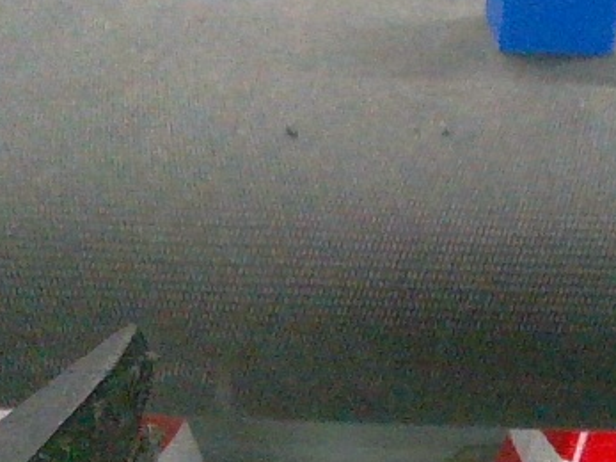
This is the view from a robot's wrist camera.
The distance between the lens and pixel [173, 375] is 20.3 cm.
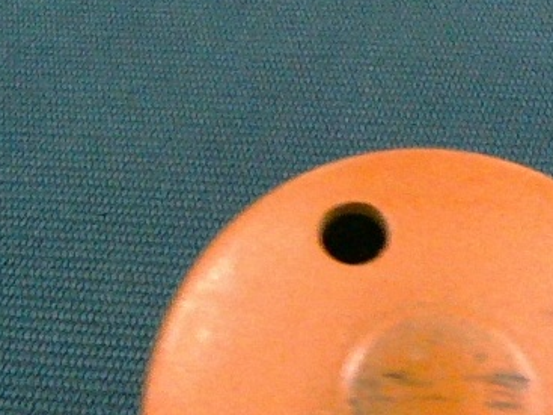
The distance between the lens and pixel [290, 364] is 6.5 cm.
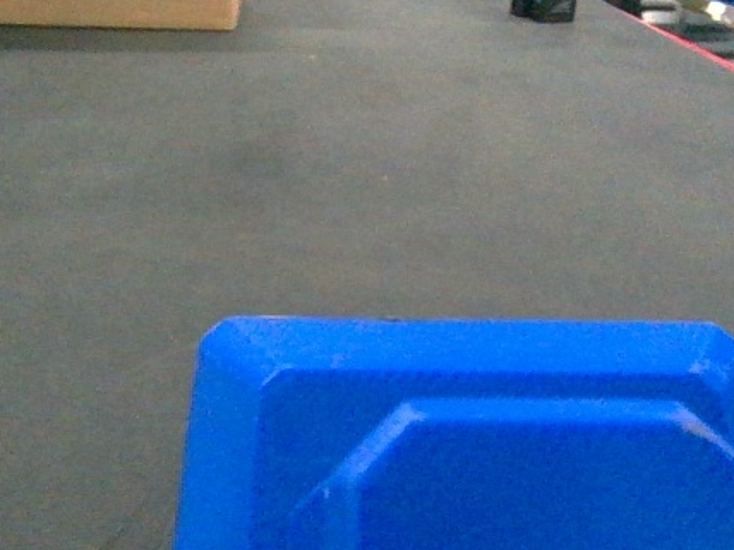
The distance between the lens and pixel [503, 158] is 71.9 cm.
